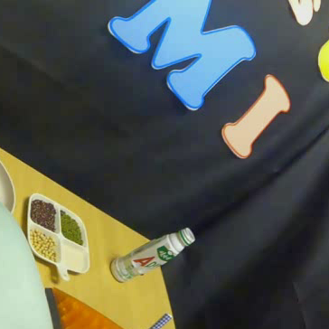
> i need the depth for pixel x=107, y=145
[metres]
0.746 metres
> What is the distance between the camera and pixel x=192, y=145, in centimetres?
86.7 centimetres
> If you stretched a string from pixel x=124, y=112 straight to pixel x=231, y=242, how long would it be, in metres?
0.678 metres
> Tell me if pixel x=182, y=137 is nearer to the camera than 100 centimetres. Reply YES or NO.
YES
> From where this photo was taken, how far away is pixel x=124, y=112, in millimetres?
710 millimetres
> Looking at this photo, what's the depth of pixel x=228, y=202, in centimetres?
107.7 centimetres
